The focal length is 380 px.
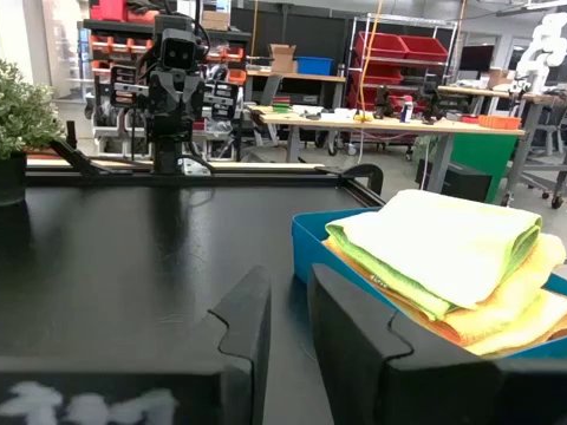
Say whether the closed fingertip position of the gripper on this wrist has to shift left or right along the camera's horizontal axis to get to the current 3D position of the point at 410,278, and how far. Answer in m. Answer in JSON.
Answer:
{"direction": "right", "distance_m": 0.107}

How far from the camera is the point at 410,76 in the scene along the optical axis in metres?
4.93

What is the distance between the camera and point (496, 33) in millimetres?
4987

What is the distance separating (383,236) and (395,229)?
0.068 ft

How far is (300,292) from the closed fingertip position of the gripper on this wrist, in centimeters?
31.5

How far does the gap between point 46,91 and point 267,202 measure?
0.39 metres

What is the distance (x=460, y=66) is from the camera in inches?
191.05

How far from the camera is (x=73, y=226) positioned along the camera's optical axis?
507 mm

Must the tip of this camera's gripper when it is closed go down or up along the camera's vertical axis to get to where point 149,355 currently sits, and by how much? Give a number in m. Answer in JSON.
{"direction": "down", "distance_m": 0.097}

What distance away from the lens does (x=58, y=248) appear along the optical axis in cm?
44.4

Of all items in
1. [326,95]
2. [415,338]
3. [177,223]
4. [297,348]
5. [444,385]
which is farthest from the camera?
[326,95]

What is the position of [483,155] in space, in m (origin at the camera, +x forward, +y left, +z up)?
(3.063, -1.532, 0.441)

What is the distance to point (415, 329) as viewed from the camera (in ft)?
0.23

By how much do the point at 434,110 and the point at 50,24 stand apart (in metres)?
4.60

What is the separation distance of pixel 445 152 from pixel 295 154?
1.15 meters

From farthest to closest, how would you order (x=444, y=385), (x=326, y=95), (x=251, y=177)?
(x=326, y=95) → (x=251, y=177) → (x=444, y=385)

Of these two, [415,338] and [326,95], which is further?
[326,95]

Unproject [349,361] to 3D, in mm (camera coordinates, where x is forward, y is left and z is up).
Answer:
(74, -12, -29)

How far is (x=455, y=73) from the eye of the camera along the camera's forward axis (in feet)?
16.11

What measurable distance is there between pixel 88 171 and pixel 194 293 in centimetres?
41.1

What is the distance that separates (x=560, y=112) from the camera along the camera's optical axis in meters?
3.56

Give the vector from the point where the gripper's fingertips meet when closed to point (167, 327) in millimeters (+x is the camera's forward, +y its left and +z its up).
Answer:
(226, 107, -85)

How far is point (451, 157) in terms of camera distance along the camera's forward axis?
3072mm

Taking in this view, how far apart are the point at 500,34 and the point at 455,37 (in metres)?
0.63

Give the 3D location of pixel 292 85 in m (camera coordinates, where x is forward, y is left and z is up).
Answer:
(4.774, -0.097, 1.576)

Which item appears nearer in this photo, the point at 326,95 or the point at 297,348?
the point at 297,348

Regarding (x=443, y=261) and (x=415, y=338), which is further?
(x=443, y=261)
